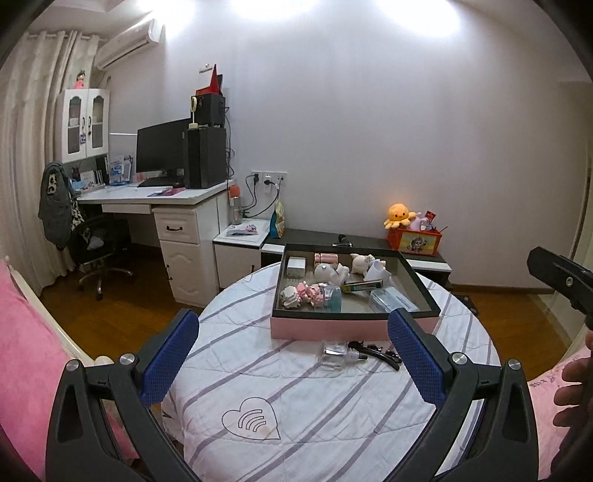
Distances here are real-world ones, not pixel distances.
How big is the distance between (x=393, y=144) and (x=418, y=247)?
68.5 cm

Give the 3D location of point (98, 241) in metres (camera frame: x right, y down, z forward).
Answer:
(-1.423, -0.024, 1.238)

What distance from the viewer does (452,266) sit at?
1.522 metres

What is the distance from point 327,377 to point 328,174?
1.345 metres

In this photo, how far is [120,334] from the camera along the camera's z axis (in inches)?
41.19

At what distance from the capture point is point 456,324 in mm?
348

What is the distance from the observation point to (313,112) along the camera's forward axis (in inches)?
50.68

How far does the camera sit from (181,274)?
129.0cm

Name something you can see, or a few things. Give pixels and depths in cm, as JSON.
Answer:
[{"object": "striped quilt", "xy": [297, 389], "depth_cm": 25.4}]

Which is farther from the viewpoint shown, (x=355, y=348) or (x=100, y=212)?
(x=100, y=212)

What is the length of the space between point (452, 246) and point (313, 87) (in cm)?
153.9

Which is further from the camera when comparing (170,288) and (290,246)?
(170,288)

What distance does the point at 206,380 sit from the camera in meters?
0.252

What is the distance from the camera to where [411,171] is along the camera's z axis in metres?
1.327

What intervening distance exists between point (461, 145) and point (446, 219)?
0.566m

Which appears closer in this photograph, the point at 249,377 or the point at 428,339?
the point at 428,339

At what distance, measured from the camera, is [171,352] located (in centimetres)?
7.6

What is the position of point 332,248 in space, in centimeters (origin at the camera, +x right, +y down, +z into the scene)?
(9.6, 1.0, 52.9)
